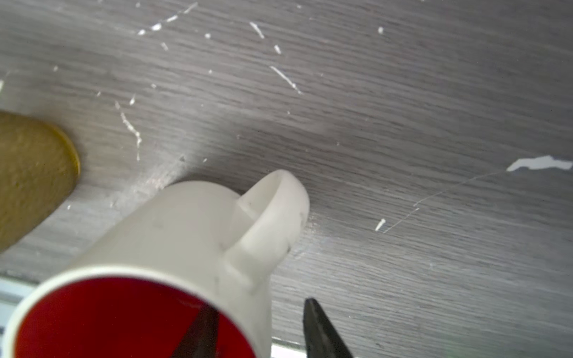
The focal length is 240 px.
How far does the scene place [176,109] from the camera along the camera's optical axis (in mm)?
122

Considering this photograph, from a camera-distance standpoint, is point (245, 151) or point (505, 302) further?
point (505, 302)

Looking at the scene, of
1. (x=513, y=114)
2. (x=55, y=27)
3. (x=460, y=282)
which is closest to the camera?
(x=55, y=27)

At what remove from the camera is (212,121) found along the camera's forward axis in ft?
0.411

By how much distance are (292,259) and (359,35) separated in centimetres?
12.2

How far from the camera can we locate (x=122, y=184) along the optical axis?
0.132 m

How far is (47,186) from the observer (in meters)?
0.113

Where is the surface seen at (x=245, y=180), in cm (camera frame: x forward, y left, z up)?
(13.6, 2.4, -0.1)

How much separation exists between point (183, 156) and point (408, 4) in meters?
0.133

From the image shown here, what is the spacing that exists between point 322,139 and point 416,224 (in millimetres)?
75

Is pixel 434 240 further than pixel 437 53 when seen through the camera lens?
Yes

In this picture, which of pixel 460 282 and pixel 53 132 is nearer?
pixel 53 132

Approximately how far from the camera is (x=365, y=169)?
13.8cm

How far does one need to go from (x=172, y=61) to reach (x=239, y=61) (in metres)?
0.035

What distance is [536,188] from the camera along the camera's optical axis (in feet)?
0.482

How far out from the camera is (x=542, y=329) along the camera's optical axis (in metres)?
0.174

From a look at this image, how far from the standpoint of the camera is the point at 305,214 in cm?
8.4

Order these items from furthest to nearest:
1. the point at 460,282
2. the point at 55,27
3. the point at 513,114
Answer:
the point at 460,282 > the point at 513,114 > the point at 55,27

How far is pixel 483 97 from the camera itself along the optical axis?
132 millimetres

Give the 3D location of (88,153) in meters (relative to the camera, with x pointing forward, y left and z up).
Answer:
(0.125, 0.113, 0.014)

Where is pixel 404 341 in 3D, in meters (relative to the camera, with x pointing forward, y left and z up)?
(0.172, -0.079, -0.102)

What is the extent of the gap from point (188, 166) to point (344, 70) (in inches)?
3.80

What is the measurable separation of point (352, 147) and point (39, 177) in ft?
0.530
